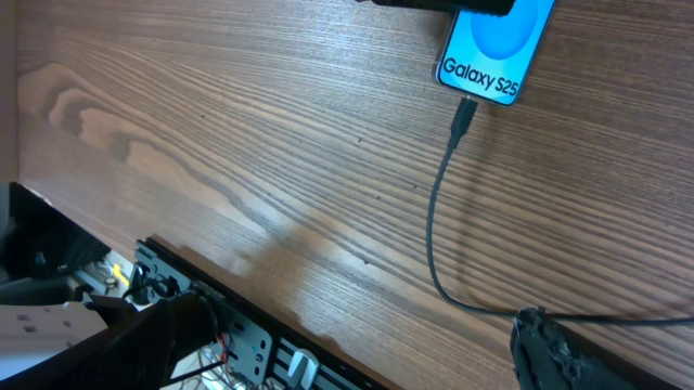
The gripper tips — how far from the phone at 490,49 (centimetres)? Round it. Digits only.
20

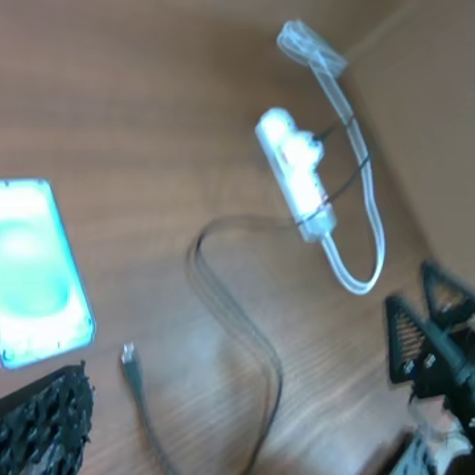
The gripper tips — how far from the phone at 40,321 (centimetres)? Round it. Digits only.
32

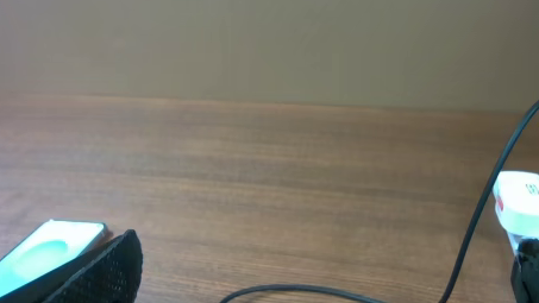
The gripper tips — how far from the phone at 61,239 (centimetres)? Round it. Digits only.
37

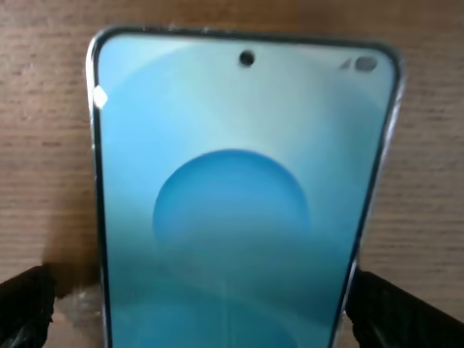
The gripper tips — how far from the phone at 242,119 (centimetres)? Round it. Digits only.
5

